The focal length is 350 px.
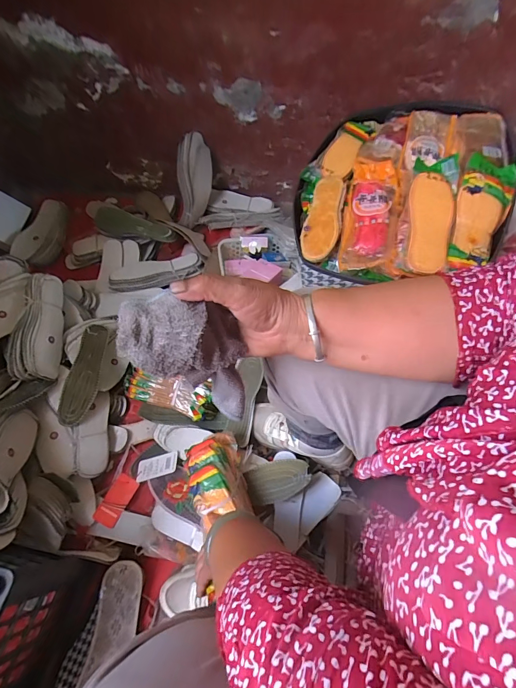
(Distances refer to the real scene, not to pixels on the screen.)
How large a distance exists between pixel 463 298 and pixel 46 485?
732 mm

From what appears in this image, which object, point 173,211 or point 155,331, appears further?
point 173,211

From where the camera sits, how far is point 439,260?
546mm

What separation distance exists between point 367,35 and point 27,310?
3.069ft

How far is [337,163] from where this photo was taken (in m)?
0.706

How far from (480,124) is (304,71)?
0.417 metres

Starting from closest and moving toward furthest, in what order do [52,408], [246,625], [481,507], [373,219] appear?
[481,507] < [246,625] < [373,219] < [52,408]

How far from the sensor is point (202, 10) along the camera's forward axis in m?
0.742

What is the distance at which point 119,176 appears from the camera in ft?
3.621

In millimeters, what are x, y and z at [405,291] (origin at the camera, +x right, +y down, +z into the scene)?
(131, -47, 315)

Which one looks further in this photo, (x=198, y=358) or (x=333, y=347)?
(x=333, y=347)

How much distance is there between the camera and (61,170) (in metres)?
1.077

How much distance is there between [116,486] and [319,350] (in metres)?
0.591

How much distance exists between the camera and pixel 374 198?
2.056 feet

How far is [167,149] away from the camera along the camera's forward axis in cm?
101.7

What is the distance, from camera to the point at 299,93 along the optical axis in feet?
2.849

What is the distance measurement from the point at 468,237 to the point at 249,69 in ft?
2.144

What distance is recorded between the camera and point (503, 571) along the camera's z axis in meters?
0.134

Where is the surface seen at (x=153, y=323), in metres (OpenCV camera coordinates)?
(-0.081, -0.016, 0.273)

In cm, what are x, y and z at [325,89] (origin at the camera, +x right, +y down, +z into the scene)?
(16.3, -61.8, 86.1)

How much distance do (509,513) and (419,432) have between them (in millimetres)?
122

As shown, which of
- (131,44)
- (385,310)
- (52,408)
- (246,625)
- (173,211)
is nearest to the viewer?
(246,625)

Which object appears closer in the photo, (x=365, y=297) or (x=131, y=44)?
(x=365, y=297)
